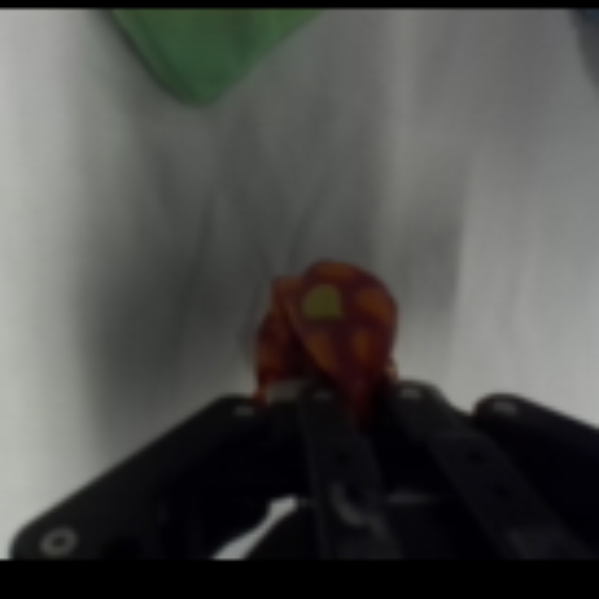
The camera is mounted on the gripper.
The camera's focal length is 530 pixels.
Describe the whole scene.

A black robotic gripper reaches in from the bottom, with a dark red and orange patterned item, possibly cloth, at its fingertips. Behind it is a pale, wrinkled surface with soft shadows. Part of a green item shows at the top left, and a bit of something dark bluish is at the top right corner.

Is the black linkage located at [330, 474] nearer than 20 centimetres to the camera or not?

Yes

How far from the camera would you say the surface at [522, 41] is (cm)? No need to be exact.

Looking through the camera, the surface at [522, 41] is about 19 centimetres away.

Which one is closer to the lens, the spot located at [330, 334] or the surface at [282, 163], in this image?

Of the spot located at [330, 334] and the surface at [282, 163], the one in front from the camera's view is the spot located at [330, 334].

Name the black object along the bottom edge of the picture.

A robot gripper

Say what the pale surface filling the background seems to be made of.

Wrinkled fabric, like a sheet

